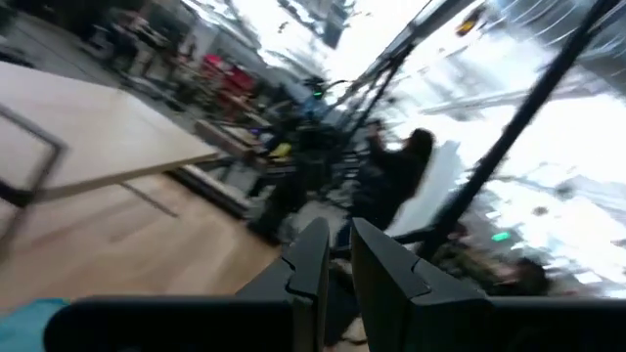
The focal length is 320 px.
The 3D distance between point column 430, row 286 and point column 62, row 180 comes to 24.9 cm.
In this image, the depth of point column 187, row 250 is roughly 51.4 cm.
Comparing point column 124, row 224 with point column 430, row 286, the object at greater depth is point column 124, row 224.
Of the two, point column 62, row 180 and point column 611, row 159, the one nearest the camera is point column 62, row 180.
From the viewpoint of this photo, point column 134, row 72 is 385.8 cm away.
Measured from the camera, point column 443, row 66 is 402.4 cm away.
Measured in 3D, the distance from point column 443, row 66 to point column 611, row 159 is 203.5 cm.
